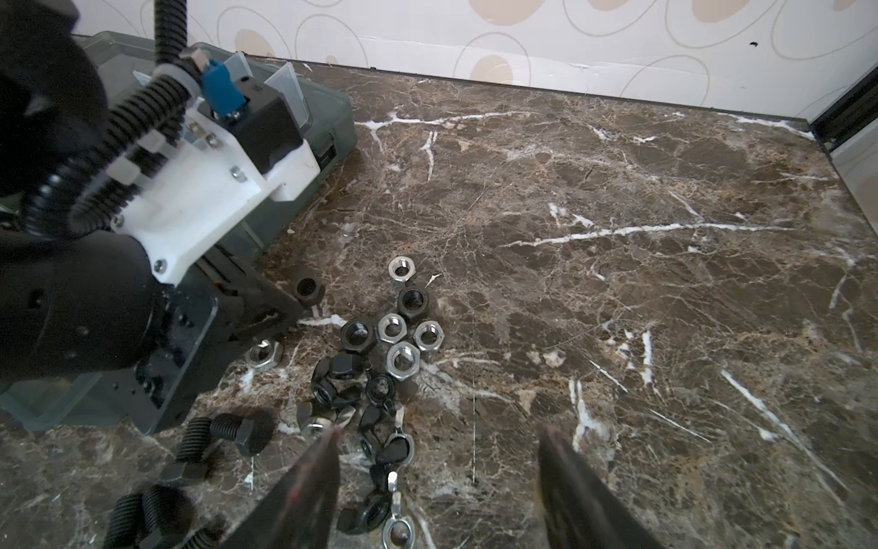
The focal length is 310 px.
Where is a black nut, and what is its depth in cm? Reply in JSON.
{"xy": [413, 300], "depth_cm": 24.6}
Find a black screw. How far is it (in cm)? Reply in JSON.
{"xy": [248, 431], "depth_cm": 18.6}
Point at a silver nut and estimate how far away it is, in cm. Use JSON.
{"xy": [404, 351], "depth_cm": 22.5}
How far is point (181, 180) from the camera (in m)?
0.14
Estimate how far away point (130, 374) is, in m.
0.14
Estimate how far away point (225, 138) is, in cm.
13.4
